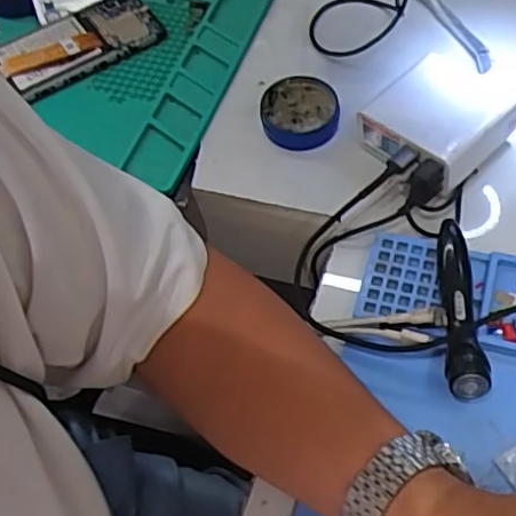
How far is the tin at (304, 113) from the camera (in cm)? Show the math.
Edge pixels: (259, 113), (340, 113)
Real size ≈ 6.5 cm
Apparent size = 340 − 259 = 81 px
Focal length ≈ 670 px
Distance = focal length × real size ÷ apparent size = 670 × 6.5 ÷ 81 = 53.8 cm
